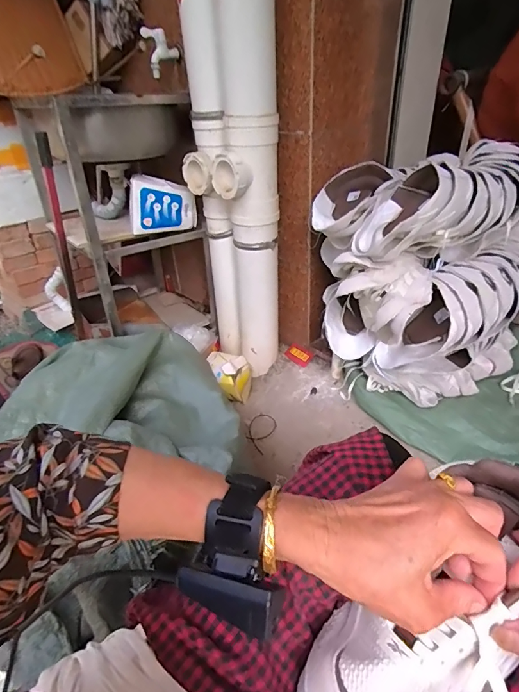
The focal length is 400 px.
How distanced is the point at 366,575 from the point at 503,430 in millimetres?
744

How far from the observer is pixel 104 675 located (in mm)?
313

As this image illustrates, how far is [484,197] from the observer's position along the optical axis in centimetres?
72.9

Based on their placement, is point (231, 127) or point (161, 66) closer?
point (231, 127)

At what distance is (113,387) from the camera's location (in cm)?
75.1

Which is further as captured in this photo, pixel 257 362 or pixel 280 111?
pixel 257 362

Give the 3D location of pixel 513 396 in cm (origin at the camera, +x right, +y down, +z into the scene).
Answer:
(57.6, 11.4, 90.6)

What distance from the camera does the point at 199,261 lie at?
147.3 cm

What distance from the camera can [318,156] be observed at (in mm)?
898

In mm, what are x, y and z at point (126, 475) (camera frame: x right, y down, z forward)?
(-87, 85, 262)

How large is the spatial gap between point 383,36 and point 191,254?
2.800 ft

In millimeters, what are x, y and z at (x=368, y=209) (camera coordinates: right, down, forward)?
(216, -271, 796)

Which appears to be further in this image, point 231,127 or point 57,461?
point 231,127

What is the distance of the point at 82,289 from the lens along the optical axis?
1571 mm

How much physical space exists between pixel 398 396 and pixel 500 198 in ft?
1.46

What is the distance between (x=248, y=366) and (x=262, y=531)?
0.87 metres

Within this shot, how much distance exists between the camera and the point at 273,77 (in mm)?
806

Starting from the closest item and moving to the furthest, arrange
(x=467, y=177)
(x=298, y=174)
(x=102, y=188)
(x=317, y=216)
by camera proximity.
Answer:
(x=467, y=177)
(x=317, y=216)
(x=298, y=174)
(x=102, y=188)

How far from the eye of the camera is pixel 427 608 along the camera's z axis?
0.762ft

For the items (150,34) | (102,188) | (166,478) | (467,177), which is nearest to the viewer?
(166,478)

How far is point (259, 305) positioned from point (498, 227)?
55.4cm

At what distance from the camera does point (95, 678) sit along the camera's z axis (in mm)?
312

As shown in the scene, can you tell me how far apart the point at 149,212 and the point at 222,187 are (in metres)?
0.26
